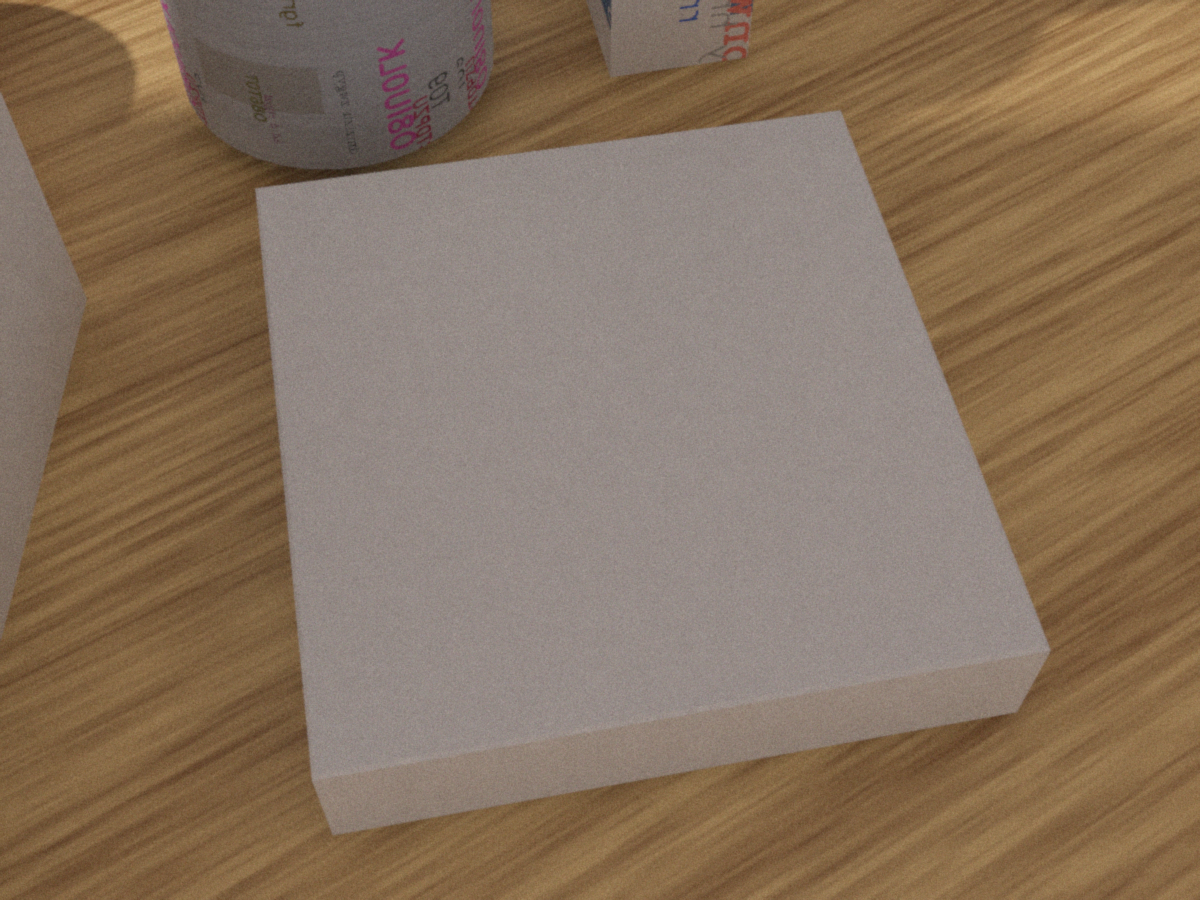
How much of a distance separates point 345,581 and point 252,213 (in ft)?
0.405

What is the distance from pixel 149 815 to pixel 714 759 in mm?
105

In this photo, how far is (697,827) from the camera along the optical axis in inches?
11.39

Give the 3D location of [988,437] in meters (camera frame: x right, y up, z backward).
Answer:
(0.084, 0.003, -0.338)

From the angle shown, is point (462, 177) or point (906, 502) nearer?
point (906, 502)

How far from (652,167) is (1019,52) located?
0.122 meters

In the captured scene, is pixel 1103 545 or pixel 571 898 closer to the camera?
pixel 571 898

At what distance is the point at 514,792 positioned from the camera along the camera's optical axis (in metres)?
0.287

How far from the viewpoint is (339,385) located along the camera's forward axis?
31.0 centimetres

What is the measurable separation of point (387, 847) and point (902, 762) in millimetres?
98

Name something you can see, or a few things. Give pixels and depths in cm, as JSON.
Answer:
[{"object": "box", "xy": [620, 472], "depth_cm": 29.9}]

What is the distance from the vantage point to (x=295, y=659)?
30.8 centimetres

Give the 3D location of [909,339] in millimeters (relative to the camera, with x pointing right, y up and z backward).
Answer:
(63, 22, -317)

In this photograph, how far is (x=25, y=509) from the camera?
1.054 feet

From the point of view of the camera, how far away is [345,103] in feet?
1.166

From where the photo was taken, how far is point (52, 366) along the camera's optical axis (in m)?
0.336

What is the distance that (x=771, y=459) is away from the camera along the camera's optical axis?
30.1 cm

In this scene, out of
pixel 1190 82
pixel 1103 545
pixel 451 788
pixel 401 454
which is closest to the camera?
pixel 451 788
